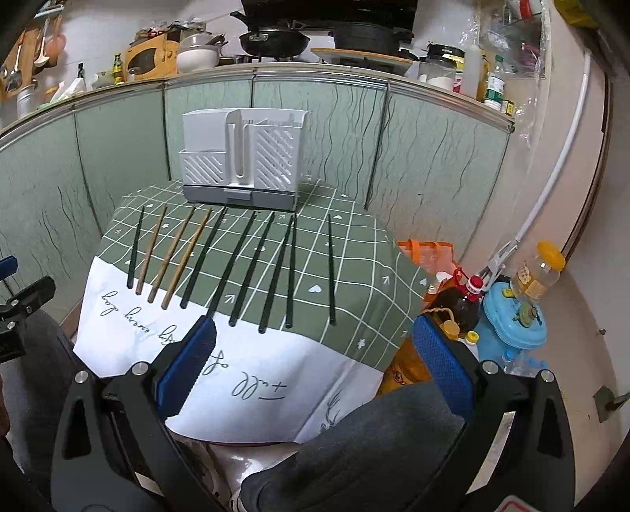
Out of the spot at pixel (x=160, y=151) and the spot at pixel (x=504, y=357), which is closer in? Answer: spot at pixel (x=504, y=357)
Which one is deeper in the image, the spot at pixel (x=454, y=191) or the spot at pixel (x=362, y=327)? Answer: spot at pixel (x=454, y=191)
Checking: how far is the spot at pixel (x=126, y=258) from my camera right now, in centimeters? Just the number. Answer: 30.9
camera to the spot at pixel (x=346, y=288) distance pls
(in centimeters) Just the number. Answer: 31.8
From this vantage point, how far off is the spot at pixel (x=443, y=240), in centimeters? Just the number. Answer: 83.0
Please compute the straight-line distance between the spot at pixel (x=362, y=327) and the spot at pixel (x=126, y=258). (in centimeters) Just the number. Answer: 37.7
